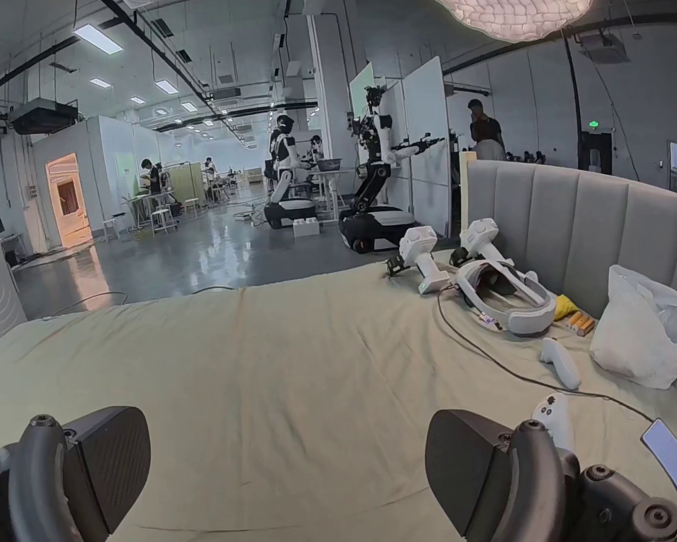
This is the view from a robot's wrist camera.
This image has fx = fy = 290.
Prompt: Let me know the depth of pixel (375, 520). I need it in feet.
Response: 0.9 ft

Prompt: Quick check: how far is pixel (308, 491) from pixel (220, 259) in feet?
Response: 9.8 ft

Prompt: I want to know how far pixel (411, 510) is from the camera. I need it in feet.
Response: 0.9 ft

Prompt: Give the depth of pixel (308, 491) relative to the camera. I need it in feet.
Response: 1.0 ft

